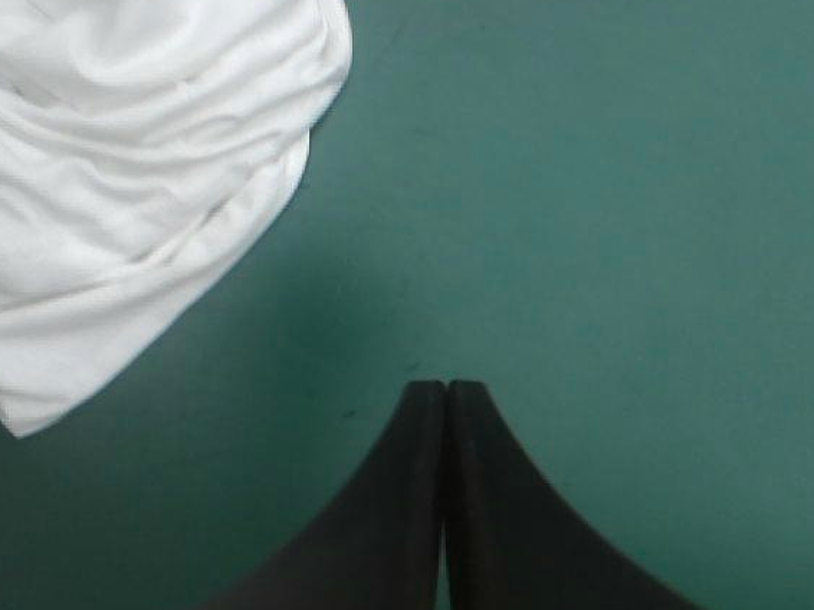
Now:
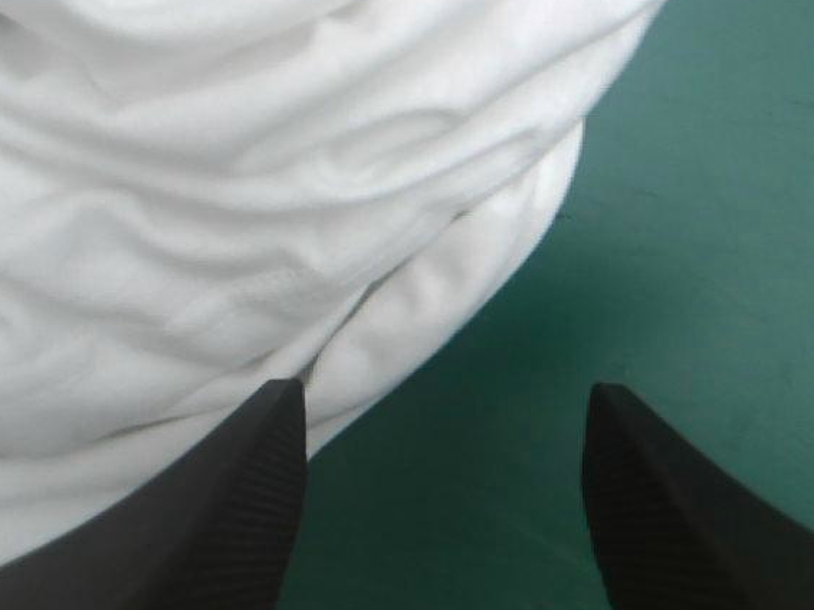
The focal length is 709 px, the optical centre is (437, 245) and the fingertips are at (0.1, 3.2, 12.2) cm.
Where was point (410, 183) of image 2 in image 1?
[221, 151]
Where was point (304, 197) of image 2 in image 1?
[170, 156]
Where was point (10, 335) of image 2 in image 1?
[25, 225]
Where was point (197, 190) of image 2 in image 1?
[122, 153]
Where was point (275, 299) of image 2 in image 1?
[156, 214]
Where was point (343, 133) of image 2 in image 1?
[188, 127]
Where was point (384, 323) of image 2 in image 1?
[213, 230]
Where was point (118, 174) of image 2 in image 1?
[87, 147]
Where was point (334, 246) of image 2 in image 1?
[185, 184]
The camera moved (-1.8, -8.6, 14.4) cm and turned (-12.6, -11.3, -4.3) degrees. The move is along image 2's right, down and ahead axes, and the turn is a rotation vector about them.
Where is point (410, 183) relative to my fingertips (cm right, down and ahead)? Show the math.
In image 1: (221, 151)
Lens distortion: small
Corrected for the turn = (221, 151) rotated by (12.6, 11.3, 4.3) degrees = (373, -20)
Parallax in y = -20 - 183 = -203 px
Pixels from centre = -20 - 245 = -265 px
Depth = (focal length × move down - pixels from centre × move ahead) / parallax = (709 × (-8.6) - (-265) × 14.4) / (-203) = (-6097.4 - (-3816)) / (-203) = -2281.4 / (-203) = 11.2 cm
Right of the camera = (x - centre x) × depth / focal length = (410 - 437) × 11.2 / 709 = -0.4 cm
Down from the camera = (y - centre y) × depth / focal length = (183 - 245) × 11.2 / 709 = -1.0 cm
Offset = (right, down, depth) - fingertips = (-0.4, -1.0, 11.2) - (0.1, 3.2, 12.2) = (-0.5, -4.2, -1.0) cm
Between the fingers? no
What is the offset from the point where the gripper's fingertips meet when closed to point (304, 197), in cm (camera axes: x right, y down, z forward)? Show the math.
In image 1: (170, 156)
Lens distortion: small
Corrected for the turn = (170, 156) rotated by (12.6, 11.3, 4.3) degrees = (324, -16)
Parallax in y = -16 - 197 = -213 px
Pixels from centre = -16 - 245 = -261 px
Depth = (focal length × move down - pixels from centre × move ahead) / parallax = (709 × (-8.6) - (-261) × 14.4) / (-213) = (-6097.4 - (-3758.4)) / (-213) = -2339 / (-213) = 11.0 cm
Right of the camera = (x - centre x) × depth / focal length = (304 - 437) × 11.0 / 709 = -2.1 cm
Down from the camera = (y - centre y) × depth / focal length = (197 - 245) × 11.0 / 709 = -0.7 cm
Offset = (right, down, depth) - fingertips = (-2.1, -0.7, 11.0) - (0.1, 3.2, 12.2) = (-2.2, -3.9, -1.2) cm
Between the fingers? no
